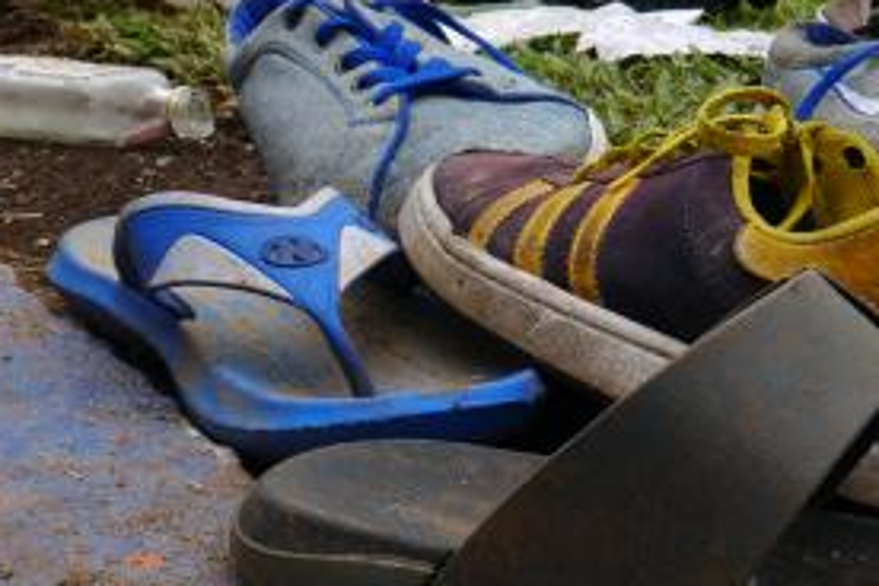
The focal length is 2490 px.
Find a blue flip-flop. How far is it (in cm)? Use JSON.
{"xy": [291, 323], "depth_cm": 85.6}
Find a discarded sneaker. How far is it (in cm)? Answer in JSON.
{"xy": [727, 250], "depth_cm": 78.2}
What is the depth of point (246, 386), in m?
0.82
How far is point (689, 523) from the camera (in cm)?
67.4
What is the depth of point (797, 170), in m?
0.81
